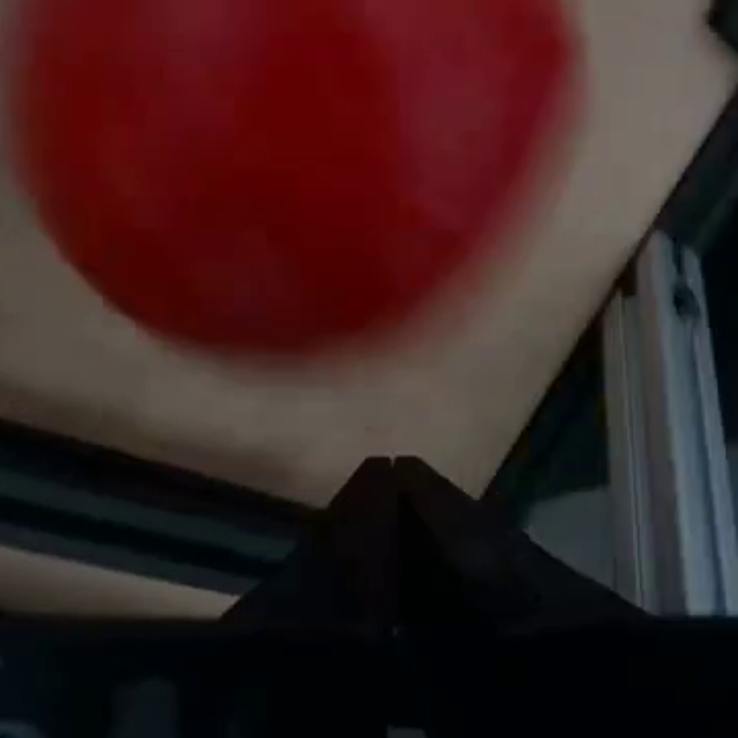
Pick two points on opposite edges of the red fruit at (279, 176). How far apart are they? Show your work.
Actual size ≈ 12.5 cm
Edges: (25, 176), (517, 176)
Apparent size = 517 - 25 = 492 px
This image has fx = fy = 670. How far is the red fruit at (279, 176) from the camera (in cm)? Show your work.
Distance from the camera = focal length · actual size / apparent size = 670 · 12.5 / 492 = 17.0 cm
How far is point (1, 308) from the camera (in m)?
0.160
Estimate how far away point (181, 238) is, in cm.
16.5
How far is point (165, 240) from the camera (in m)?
0.164
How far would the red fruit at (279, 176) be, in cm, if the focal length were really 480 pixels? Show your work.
Distance from the camera = focal length · actual size / apparent size = 480 · 12.5 / 492 = 12.2 cm
